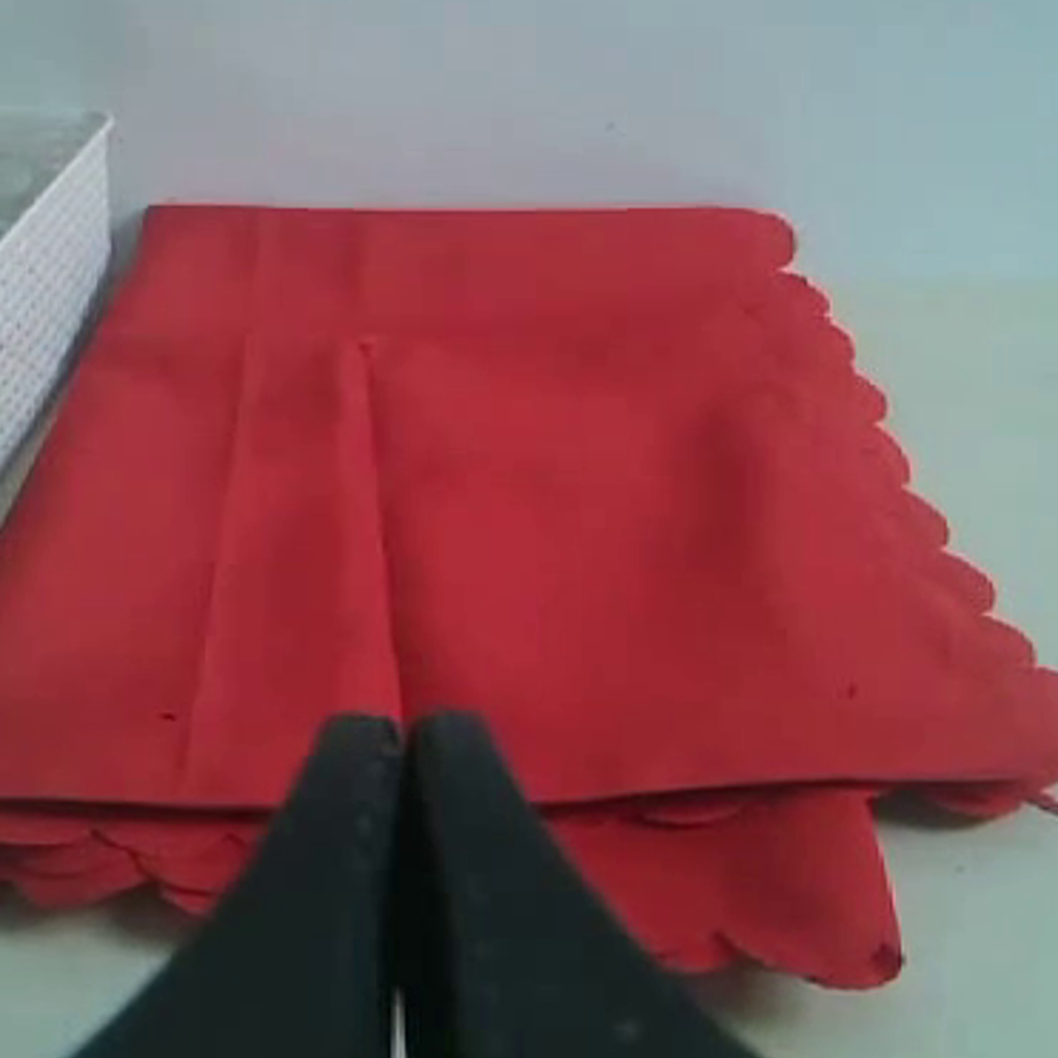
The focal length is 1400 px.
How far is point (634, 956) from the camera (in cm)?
8.0
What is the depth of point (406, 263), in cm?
65.2
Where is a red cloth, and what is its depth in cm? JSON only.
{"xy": [554, 474], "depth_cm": 51.3}
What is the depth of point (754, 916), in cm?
34.0
